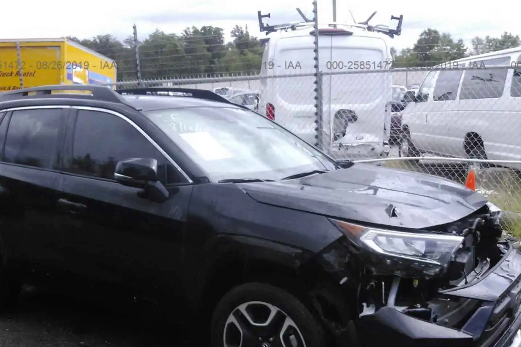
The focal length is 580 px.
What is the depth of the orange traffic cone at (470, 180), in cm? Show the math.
Edge pixels: (470, 167), (470, 189)
Physical size ≈ 23.3 cm
Size in pixels = 189 − 167 = 22 px
Depth = focal length × physical size ÷ size in pixels = 580 × 23.3 ÷ 22 = 614.3 cm
